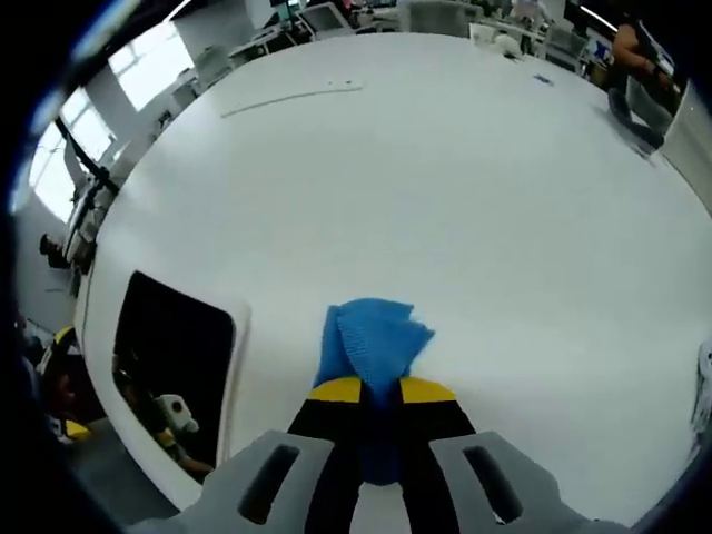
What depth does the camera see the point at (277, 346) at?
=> Around 13.7 centimetres.
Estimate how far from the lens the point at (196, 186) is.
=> Around 22.5 centimetres.
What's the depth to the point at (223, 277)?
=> Around 16.3 centimetres.
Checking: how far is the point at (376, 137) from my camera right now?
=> Around 20.2 centimetres.
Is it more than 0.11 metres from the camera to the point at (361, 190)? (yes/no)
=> Yes.
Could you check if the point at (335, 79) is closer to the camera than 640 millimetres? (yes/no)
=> Yes.
